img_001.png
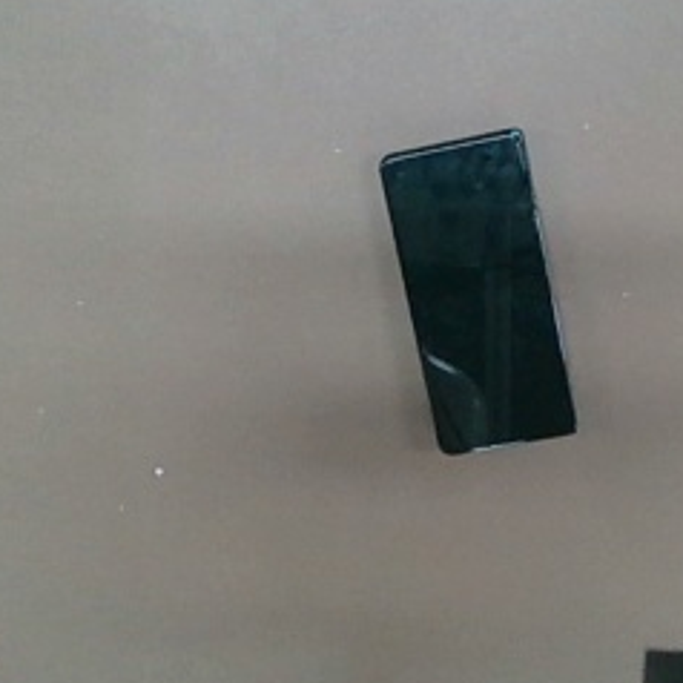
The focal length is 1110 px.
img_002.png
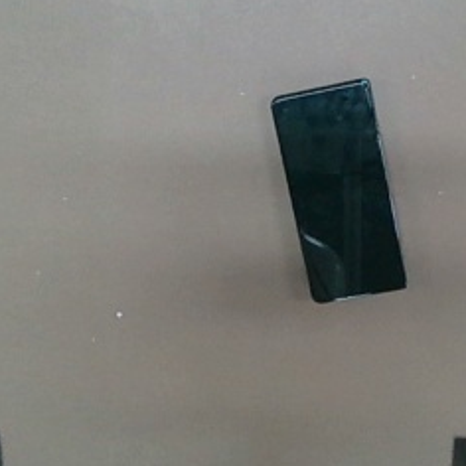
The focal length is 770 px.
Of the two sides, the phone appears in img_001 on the right.
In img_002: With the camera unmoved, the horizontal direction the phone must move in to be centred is left.
